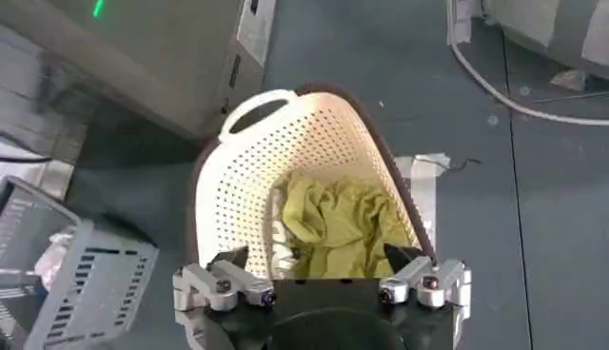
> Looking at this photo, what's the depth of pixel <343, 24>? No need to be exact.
66 cm.
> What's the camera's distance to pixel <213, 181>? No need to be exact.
46 cm.
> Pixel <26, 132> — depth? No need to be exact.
69 cm.
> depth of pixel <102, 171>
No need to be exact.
88 cm.
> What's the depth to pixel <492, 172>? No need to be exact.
45 cm.
